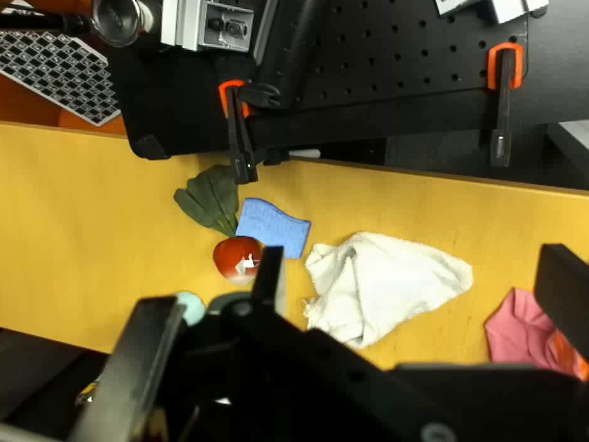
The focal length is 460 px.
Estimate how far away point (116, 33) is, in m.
0.463
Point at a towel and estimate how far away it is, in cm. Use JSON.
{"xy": [385, 278], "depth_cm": 67.0}
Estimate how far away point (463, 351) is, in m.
0.739
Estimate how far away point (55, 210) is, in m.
0.863
